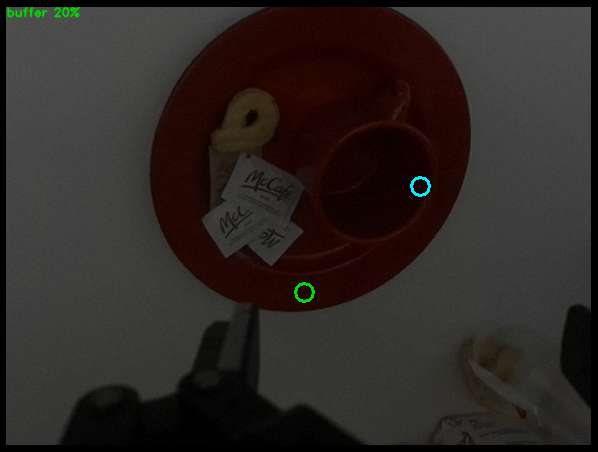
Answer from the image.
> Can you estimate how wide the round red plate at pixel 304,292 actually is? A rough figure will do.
Roughly 0.27 metres
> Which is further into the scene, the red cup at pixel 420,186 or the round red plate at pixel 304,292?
The round red plate
